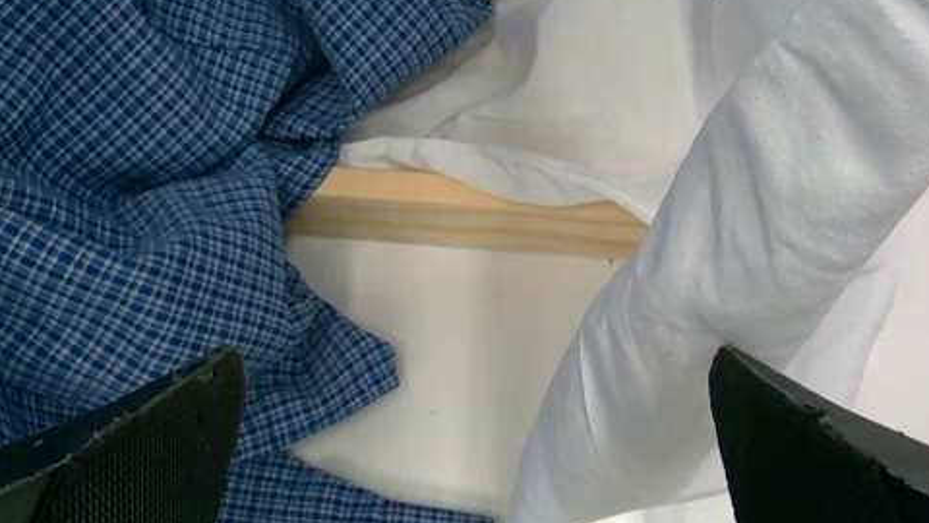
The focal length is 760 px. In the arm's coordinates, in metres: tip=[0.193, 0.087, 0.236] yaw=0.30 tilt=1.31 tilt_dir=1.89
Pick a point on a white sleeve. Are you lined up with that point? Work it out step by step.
White sleeve: at (802, 215)
Going straight down, the gripper lands at: (507, 506)
Offset right in the image ≈ 0.058 m
Offset up in the image ≈ 0.016 m
Image right, in the arm's axes = (cos(yaw), sin(yaw)) = (cos(0.30), sin(0.30)) = (0.955, 0.296)
Image up, in the arm's axes = (-sin(yaw), cos(yaw)) = (-0.296, 0.955)
Move = offset right × image right + offset up × image up = 0.058 × (0.955, 0.296) + 0.016 × (-0.296, 0.955) = (0.051, 0.032) m
Goal = tip + move = (0.193, 0.087) + (0.051, 0.032) = (0.244, 0.119) m
Length of the move = √(0.051² + 0.032²) = 0.060 m
Lined up (within 0.02 m)? 0.060 ≥ 0.02, so no
